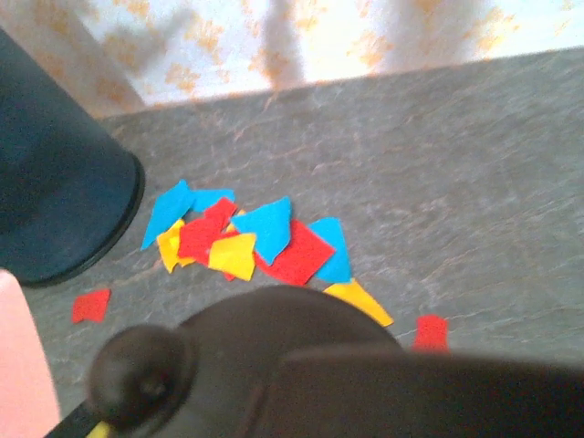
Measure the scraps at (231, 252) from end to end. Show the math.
True span ≈ 4.4 cm
Edge pixels: (231, 275), (232, 236)
Span in the image = √((232 − 231)² + (275 − 236)²) = 39 px
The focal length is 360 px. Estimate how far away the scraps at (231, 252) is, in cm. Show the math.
Depth = focal length × true span ÷ span in the image = 360 × 4.4 ÷ 39 = 40.6 cm
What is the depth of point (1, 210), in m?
0.348
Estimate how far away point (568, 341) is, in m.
0.268
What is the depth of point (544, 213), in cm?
32.4
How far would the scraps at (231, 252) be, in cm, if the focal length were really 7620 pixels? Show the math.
Depth = focal length × true span ÷ span in the image = 7620 × 4.4 ÷ 39 = 859.7 cm
